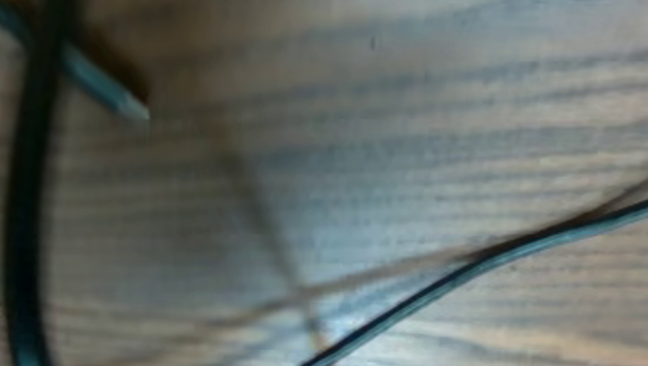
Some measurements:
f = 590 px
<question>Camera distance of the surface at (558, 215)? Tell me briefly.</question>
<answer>Close to 18 cm.</answer>
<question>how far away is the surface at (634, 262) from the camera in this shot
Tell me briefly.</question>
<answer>About 19 cm.</answer>
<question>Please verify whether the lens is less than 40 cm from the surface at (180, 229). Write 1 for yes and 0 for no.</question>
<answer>1</answer>
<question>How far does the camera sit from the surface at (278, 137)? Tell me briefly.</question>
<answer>Close to 17 cm.</answer>
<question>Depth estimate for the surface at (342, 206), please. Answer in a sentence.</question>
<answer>It's about 18 cm away.</answer>
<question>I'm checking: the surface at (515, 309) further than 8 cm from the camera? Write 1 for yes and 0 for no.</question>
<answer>1</answer>
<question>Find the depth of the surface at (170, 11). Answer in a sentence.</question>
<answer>I'd estimate 15 cm.</answer>
